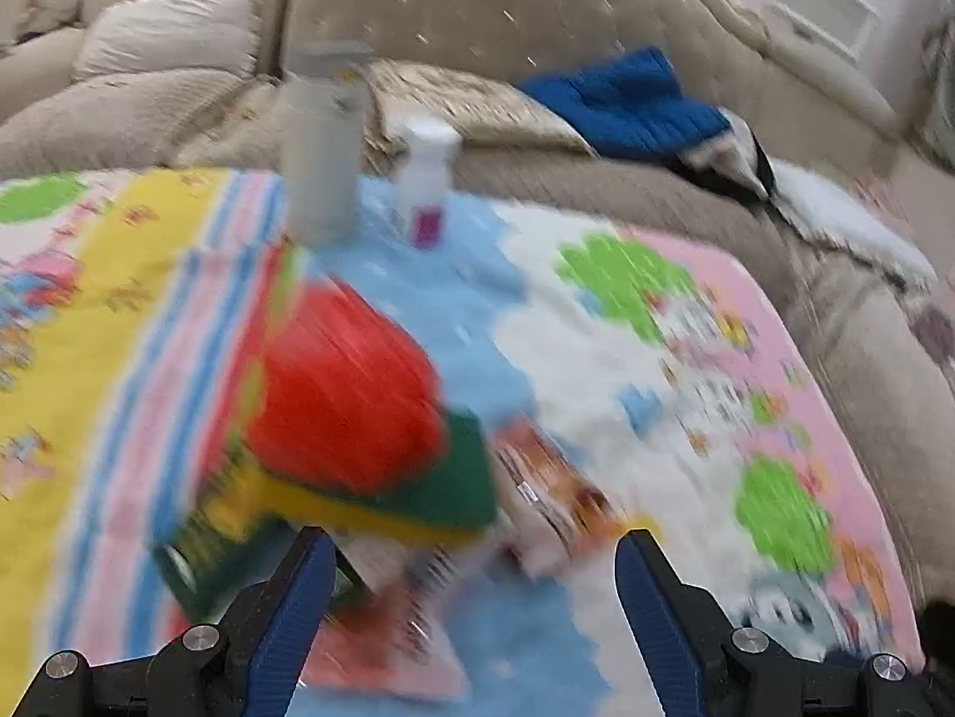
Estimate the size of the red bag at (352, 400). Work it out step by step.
True size ≈ 5.4 cm
Endpoints: (335, 488), (371, 306)
Size in the image = √((371 - 335)² + (488 - 306)²) = 186 px
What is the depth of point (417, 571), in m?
0.207
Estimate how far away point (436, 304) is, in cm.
36.2
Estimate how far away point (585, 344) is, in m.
0.370
